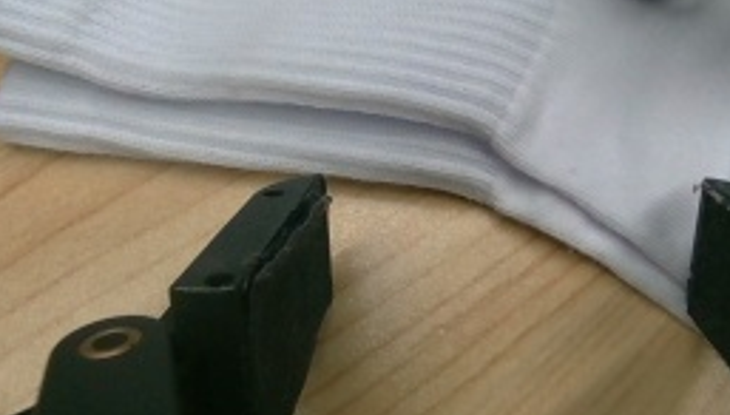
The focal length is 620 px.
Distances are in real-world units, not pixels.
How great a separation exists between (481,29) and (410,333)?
57 mm

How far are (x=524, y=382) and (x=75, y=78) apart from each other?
0.100 metres

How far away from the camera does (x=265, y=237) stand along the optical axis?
0.076m

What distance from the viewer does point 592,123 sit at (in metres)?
0.112

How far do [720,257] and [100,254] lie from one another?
0.102 m

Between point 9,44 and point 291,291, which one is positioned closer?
point 291,291

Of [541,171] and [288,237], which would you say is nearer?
[288,237]

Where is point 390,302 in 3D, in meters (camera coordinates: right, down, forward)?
(0.005, 0.016, 0.107)

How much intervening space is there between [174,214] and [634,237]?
8.3 cm

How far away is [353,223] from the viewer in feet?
0.375

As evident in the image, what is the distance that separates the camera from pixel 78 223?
0.120 meters

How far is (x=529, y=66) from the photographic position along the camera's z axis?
0.113 m

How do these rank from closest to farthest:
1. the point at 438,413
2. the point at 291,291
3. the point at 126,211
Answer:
the point at 291,291
the point at 438,413
the point at 126,211

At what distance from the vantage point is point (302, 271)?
8.2 cm

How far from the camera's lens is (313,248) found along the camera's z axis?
0.086m

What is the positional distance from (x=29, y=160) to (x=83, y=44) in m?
0.025

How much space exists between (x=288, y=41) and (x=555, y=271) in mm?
64

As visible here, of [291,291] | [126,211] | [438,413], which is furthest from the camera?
[126,211]

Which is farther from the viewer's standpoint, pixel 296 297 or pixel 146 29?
pixel 146 29

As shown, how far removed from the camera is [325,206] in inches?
3.57

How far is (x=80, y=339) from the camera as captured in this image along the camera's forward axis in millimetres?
68

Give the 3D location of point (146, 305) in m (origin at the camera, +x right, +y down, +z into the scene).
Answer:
(-0.037, 0.017, 0.112)

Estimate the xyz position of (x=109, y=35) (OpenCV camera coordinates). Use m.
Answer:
(-0.048, -0.033, 0.123)
